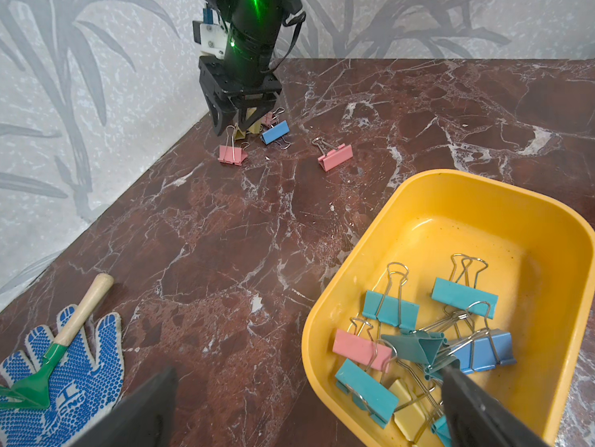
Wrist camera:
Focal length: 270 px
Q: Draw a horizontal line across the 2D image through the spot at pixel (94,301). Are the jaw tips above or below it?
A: below
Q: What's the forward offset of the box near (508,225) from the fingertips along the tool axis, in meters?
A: roughly 0.188 m
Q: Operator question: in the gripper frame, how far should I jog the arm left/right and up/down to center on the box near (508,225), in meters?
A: right by 0.207 m / down by 0.033 m
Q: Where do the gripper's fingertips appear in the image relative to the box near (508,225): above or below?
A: below
